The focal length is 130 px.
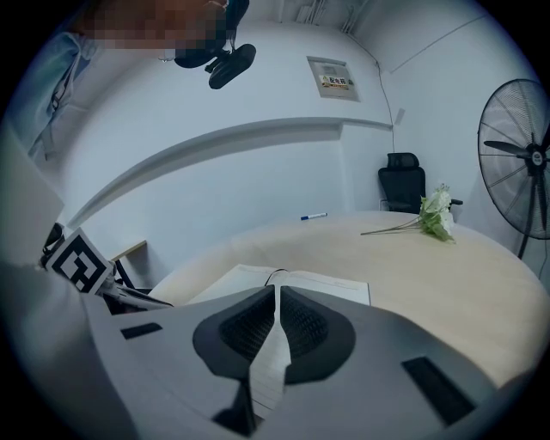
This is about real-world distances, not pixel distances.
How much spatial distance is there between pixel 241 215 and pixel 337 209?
37.46 inches

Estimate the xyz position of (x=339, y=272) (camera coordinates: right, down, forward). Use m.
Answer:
(0.127, 0.107, 0.239)

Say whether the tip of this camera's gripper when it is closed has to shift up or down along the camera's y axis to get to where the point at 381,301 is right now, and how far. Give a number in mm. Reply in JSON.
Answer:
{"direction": "down", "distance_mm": 72}

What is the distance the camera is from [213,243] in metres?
1.20

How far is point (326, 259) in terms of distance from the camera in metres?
0.29

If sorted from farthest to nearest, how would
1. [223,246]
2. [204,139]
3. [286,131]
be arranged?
[286,131], [204,139], [223,246]

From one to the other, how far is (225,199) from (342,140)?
4.086ft

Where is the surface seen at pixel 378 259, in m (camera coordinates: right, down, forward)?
(0.228, 0.090, 0.242)

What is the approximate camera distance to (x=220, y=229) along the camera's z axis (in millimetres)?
1172

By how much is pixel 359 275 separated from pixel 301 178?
1053 millimetres

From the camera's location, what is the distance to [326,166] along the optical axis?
1144mm

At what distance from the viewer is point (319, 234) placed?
1.520 ft

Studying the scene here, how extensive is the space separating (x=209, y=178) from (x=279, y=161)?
2.128ft

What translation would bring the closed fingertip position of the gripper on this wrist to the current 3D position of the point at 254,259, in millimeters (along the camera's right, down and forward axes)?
(-58, 61, 260)

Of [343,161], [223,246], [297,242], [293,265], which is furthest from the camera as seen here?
[343,161]

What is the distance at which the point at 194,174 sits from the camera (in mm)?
1033

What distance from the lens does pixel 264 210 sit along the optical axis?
1.18m

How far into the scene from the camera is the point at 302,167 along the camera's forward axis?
3.689 feet

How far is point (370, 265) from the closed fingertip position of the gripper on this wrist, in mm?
245

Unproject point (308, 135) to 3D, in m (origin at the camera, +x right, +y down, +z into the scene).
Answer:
(0.286, -0.787, 1.061)

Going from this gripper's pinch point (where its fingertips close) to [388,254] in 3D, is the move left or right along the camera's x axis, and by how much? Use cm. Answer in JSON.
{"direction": "right", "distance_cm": 27.0}

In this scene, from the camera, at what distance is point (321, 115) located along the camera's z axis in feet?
2.93

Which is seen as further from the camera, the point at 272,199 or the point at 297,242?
the point at 272,199

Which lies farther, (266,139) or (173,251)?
(173,251)

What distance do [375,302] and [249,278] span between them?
0.816ft

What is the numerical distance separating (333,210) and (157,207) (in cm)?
181.3

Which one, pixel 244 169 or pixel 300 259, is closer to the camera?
pixel 300 259
